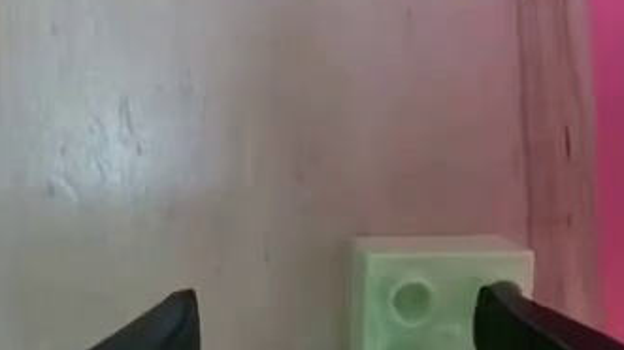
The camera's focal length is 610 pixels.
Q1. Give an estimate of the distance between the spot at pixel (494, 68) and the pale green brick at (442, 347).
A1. 5.7 cm.

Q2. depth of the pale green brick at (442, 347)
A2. 11.1 cm.

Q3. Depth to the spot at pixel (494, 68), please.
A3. 12.8 cm.

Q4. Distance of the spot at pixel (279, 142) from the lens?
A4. 12.5 cm.

